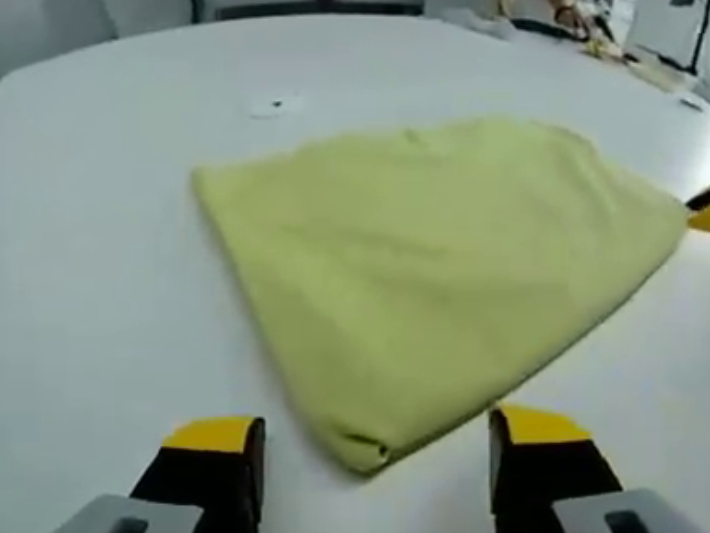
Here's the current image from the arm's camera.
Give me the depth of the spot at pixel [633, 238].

233 millimetres.

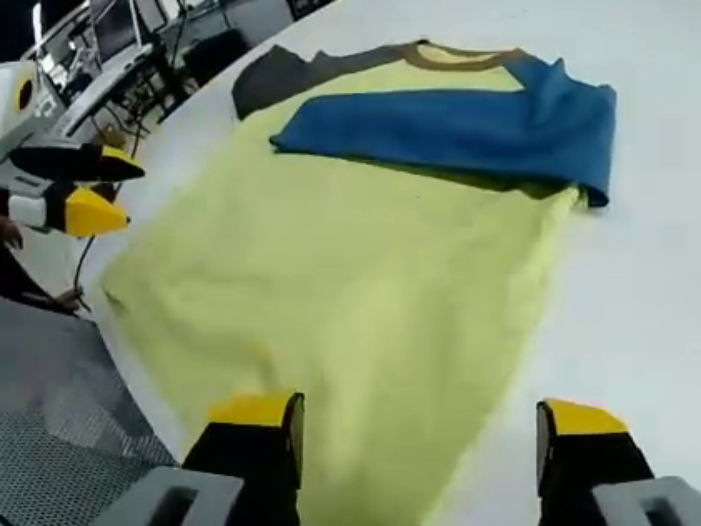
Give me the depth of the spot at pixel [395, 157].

243 millimetres.

